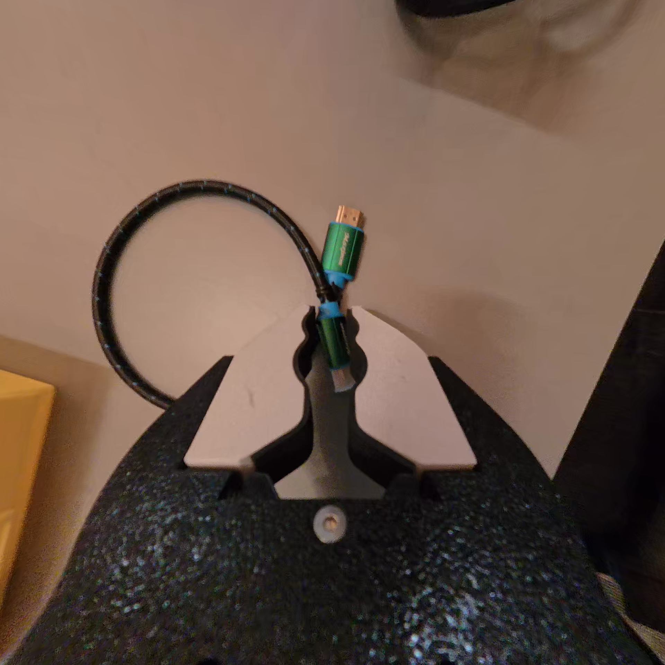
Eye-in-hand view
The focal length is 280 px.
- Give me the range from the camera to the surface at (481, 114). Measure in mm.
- The depth is 151 millimeters.
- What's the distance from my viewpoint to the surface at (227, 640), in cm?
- Around 3.8 centimeters.
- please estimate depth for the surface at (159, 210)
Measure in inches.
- Roughly 6.5 inches.
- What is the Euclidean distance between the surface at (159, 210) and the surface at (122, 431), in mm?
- Close to 133 millimeters.
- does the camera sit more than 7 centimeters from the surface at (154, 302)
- Yes.
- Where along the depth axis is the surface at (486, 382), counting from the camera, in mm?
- Roughly 152 millimeters.
